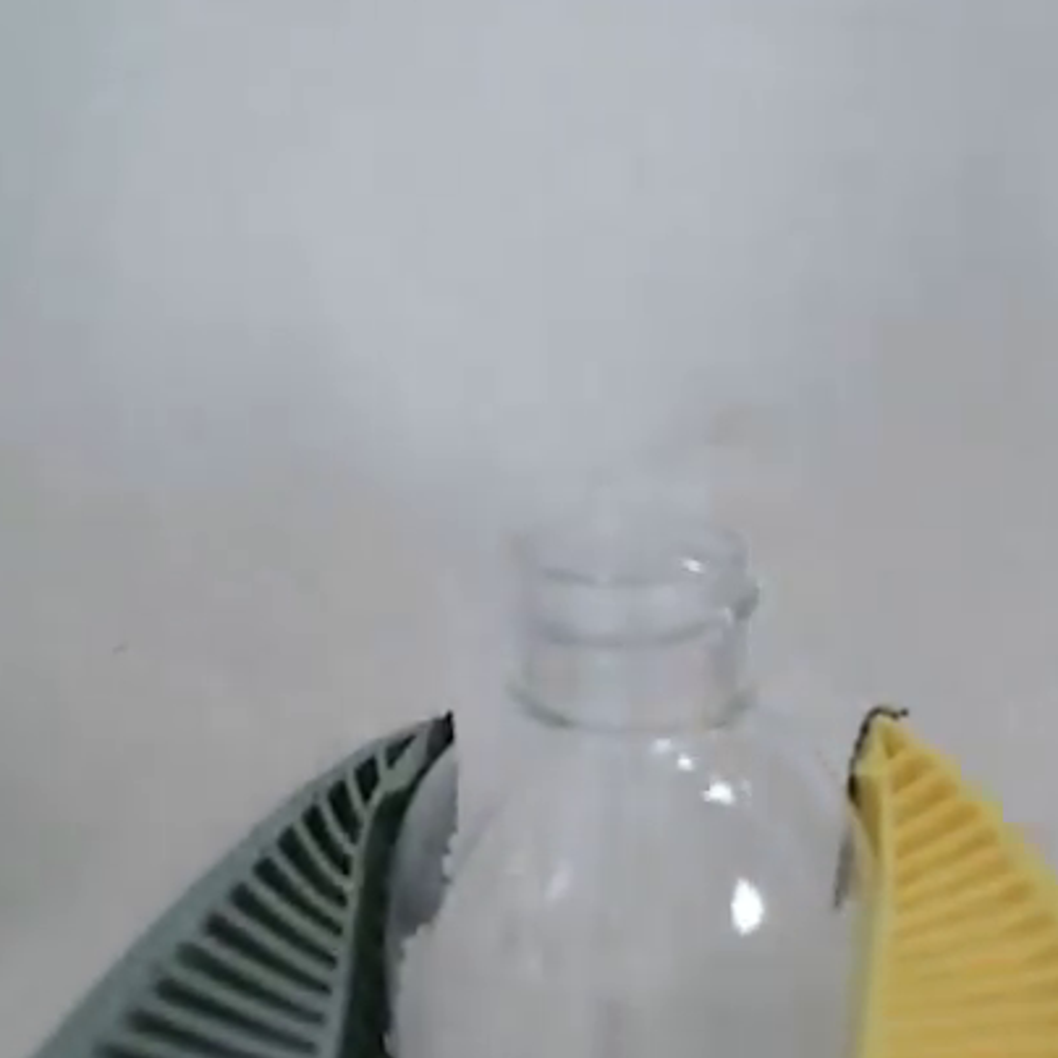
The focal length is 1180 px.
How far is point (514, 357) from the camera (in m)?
0.214
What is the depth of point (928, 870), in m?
0.127
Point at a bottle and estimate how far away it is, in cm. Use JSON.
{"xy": [621, 1017], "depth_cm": 12.6}
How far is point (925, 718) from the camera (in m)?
0.200
